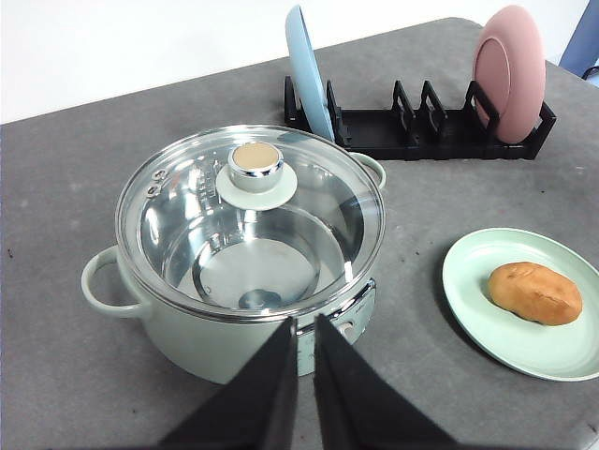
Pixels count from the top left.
How far back from the lens is the potato at (534, 292)? [millimeters]
=> 461 millimeters.
At what distance from the camera does pixel (63, 307) appear? [millimeters]
=> 468 millimeters.
Let me know the depth of the pink plate at (509, 75). [millimeters]
=> 600 millimeters.
Depth reading at pixel (117, 105)? [millimeters]
=> 733 millimeters.
What's the depth of pixel (79, 216) in this frame? [millimeters]
=> 559 millimeters.
Report the depth value at pixel (371, 69). [millimeters]
=> 884 millimeters.
